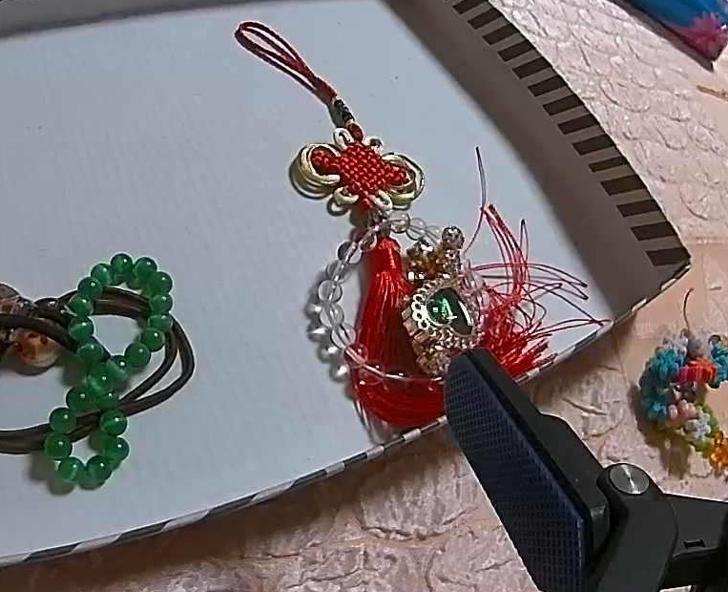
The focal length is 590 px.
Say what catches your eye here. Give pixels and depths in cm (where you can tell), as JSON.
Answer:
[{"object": "red Chinese knot charm", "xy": [361, 170], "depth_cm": 22.4}, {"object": "green bead bracelet", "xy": [106, 368]}, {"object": "dark cord necklace", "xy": [52, 379]}, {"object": "green-stoned brooch", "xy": [440, 314], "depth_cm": 19.1}, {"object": "clear bead bracelet", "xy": [330, 310]}]

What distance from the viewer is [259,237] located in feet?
0.663

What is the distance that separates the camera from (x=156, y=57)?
228mm

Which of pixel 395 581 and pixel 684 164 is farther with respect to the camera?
pixel 684 164

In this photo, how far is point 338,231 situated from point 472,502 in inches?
4.20

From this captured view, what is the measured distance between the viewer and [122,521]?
14.5 cm

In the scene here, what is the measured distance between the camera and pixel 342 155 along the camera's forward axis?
0.737 feet

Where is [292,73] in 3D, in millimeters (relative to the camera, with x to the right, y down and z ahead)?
(-30, -99, 248)

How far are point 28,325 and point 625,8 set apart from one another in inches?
19.16

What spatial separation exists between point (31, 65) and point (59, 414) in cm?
15.7

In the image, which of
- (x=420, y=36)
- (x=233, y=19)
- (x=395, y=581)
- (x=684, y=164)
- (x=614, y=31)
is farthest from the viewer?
(x=614, y=31)

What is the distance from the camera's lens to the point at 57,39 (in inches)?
8.50

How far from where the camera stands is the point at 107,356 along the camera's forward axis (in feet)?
0.513

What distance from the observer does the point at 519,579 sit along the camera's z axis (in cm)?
17.5

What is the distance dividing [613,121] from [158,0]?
26.1 centimetres

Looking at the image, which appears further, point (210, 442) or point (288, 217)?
point (288, 217)

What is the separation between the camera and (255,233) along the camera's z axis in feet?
0.664

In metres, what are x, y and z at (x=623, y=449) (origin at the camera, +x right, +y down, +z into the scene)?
(0.104, 0.062, 0.210)
